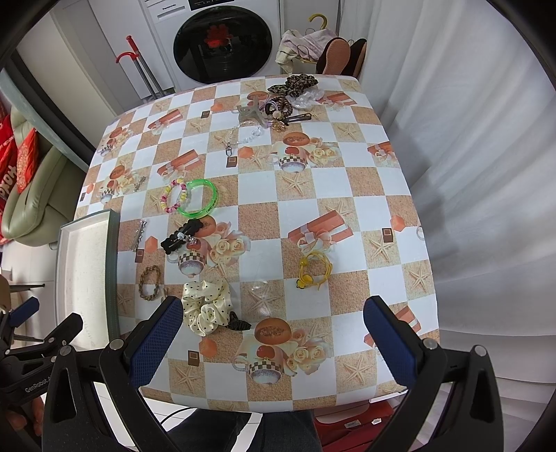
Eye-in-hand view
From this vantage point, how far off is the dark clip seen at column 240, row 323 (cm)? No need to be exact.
28 cm

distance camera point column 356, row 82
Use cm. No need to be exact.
46 cm

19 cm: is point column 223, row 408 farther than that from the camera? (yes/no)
yes

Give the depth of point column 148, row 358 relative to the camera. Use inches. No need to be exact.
3 in

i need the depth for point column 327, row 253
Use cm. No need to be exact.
33 cm

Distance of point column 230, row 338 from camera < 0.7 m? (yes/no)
yes

